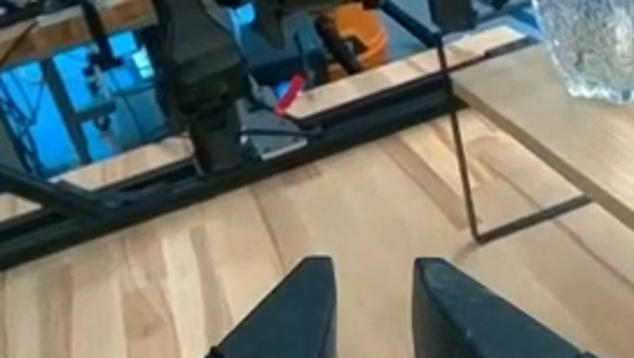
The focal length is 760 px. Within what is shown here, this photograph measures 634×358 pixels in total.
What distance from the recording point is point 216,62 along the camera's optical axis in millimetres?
714

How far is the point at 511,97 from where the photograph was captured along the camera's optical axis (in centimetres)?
48.9

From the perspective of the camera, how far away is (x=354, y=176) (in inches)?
29.63

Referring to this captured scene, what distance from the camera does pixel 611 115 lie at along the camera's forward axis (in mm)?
436

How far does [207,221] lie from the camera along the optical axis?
0.744m

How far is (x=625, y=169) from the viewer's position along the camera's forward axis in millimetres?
387

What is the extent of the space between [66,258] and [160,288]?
140mm

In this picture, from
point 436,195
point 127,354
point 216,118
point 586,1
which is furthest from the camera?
point 216,118

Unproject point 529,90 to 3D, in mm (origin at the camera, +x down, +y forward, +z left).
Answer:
(-57, 489, -137)

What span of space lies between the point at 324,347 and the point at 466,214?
0.580m

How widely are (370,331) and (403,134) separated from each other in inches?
11.83

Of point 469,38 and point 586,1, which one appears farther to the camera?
point 469,38

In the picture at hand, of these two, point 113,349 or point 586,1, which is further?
point 113,349

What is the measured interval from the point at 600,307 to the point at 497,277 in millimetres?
79

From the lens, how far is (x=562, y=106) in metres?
0.460

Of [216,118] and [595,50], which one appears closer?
[595,50]

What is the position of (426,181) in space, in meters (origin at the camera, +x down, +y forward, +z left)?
(0.002, 0.710, -0.102)

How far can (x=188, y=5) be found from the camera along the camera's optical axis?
690 mm

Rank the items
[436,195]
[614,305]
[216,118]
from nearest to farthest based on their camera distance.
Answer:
1. [614,305]
2. [436,195]
3. [216,118]

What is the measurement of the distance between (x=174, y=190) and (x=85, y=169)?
192 mm

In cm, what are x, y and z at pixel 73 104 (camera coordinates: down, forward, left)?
(-26.8, 270.0, 86.5)

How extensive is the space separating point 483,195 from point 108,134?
2282 mm

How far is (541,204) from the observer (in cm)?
63.0
